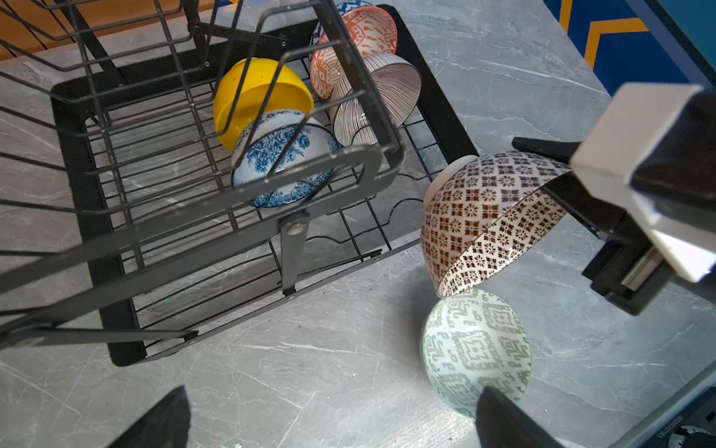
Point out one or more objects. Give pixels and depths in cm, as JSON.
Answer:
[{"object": "bowl", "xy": [486, 218], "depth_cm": 17.2}]

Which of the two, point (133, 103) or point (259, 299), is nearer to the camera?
point (259, 299)

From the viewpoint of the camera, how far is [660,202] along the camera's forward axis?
9.5 cm

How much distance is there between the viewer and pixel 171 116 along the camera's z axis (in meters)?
0.36

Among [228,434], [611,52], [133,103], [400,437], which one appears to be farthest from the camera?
[611,52]

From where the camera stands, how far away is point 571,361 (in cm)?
38.8

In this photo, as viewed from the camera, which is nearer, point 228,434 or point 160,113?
point 228,434

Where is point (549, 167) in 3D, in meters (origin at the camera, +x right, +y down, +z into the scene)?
(0.109, -0.030, 0.180)

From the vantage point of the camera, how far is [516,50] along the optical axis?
0.53 metres

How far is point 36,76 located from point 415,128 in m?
0.50

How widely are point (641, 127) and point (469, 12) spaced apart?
0.54 meters

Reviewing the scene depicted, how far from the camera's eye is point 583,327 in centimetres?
40.5

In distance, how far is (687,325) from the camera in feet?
1.43

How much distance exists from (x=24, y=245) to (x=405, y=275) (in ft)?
1.42

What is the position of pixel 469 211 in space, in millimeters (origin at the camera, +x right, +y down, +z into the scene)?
(65, -7, 181)

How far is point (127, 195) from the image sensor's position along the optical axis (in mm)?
333

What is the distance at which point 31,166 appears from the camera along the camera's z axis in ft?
1.05

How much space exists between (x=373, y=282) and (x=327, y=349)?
91 mm
